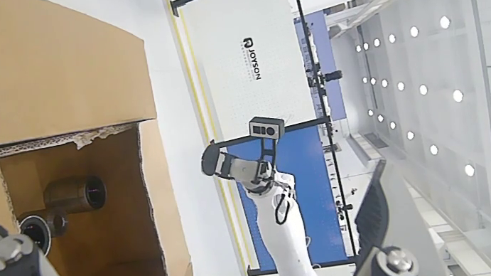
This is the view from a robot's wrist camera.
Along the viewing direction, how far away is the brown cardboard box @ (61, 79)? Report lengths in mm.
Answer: About 306 mm
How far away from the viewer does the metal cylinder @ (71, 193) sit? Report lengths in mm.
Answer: About 459 mm
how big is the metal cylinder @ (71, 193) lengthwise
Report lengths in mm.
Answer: About 81 mm
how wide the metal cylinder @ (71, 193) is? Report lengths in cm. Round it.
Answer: About 5 cm
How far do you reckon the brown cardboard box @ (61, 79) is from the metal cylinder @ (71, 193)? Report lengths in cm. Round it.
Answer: About 20 cm
